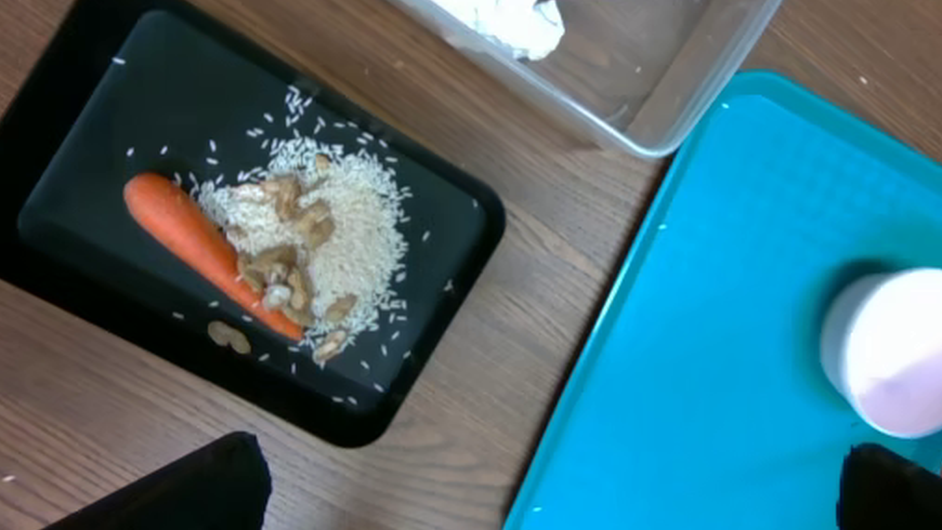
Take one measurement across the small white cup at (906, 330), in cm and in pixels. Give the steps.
True span ≈ 11.9 cm
Opposite edges: (906, 270), (906, 437)
Span in pixels = 437 - 270 = 167 px
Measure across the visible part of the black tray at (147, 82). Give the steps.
True span ≈ 19.9 cm
Opposite edges: (147, 348), (310, 80)
Span in pixels = sqrt((310 - 147)^2 + (348 - 80)^2) = 314 px
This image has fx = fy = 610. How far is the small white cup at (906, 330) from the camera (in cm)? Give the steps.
Distance = focal length * true span / span in pixels = 610 * 11.9 / 167 = 43.5 cm
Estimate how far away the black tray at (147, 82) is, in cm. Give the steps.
Distance = focal length * true span / span in pixels = 610 * 19.9 / 314 = 38.7 cm
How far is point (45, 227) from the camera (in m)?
0.369
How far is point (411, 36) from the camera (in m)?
0.396
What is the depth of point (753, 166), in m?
0.441
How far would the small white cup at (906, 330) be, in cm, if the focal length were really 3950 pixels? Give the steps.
Distance = focal length * true span / span in pixels = 3950 * 11.9 / 167 = 281.5 cm
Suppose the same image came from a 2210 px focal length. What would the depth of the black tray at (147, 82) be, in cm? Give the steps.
Distance = focal length * true span / span in pixels = 2210 * 19.9 / 314 = 140.1 cm
